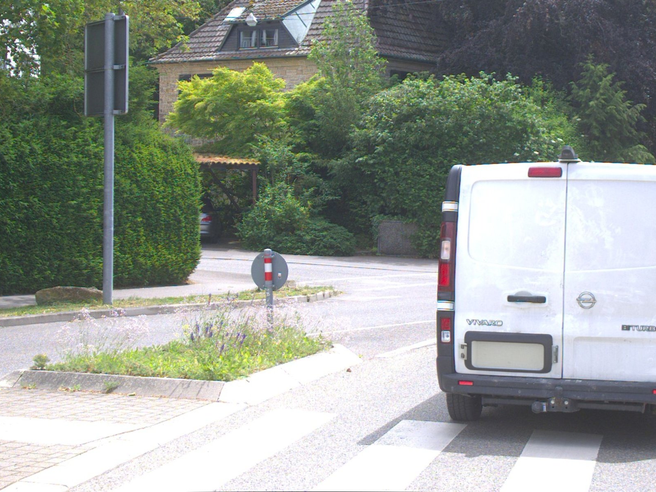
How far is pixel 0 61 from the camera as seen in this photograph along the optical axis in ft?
70.9

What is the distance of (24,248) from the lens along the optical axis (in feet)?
81.2

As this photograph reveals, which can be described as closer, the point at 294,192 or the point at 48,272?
the point at 48,272

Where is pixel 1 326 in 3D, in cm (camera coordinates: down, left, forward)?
(106, 433, 1853)

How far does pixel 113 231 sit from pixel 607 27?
93.8 feet

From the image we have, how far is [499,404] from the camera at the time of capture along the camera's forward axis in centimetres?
949

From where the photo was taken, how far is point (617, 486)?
27.3 feet

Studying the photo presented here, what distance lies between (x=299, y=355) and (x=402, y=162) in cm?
2974

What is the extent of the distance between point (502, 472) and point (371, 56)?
38.6 meters

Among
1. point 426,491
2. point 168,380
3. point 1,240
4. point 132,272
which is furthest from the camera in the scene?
point 132,272

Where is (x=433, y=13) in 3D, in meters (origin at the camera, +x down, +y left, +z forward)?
(-8.96, -4.09, 54.51)

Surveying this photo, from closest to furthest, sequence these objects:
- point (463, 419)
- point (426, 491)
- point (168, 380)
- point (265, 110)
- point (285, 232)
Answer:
1. point (426, 491)
2. point (463, 419)
3. point (168, 380)
4. point (285, 232)
5. point (265, 110)

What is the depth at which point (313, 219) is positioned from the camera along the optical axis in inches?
1677

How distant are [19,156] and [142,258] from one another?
374 centimetres

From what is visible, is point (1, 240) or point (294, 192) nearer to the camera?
point (1, 240)

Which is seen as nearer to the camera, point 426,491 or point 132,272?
point 426,491

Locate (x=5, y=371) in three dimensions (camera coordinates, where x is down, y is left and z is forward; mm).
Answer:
(1200, 3101, 13447)

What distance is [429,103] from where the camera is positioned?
1670 inches

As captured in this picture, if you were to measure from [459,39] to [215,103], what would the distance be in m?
10.8

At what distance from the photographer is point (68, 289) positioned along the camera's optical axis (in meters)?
22.2

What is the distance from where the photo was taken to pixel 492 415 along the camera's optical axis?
9.99 m

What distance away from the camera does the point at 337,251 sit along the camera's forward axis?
4207cm

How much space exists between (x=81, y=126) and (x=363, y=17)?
2184 centimetres
